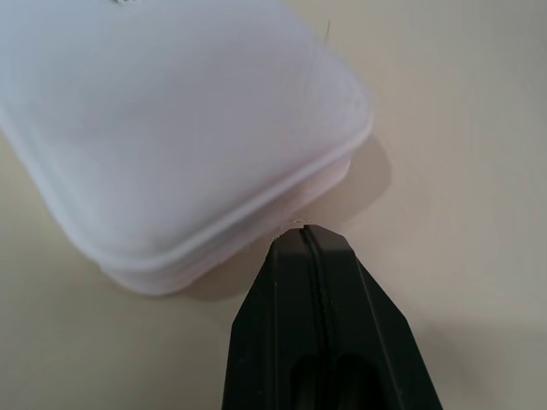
Operator: Give me the range from the camera to the spot at (220, 142).
Robot: about 8.8 centimetres
Operator: Give me the range from the camera to the spot at (331, 292).
Robot: about 6.5 centimetres
Operator: Give me the range from the camera to the spot at (248, 159).
Robot: about 8.7 centimetres
Operator: Give me the range from the camera to the spot at (228, 205).
Robot: about 8.2 centimetres
Operator: Give me the range from the camera to the spot at (313, 269).
Robot: about 7.0 centimetres
Operator: Give me the range from the camera to the spot at (159, 247).
Robot: about 7.7 centimetres
Operator: Guess how far the spot at (339, 313) is from the lens.
Robot: about 6.1 centimetres
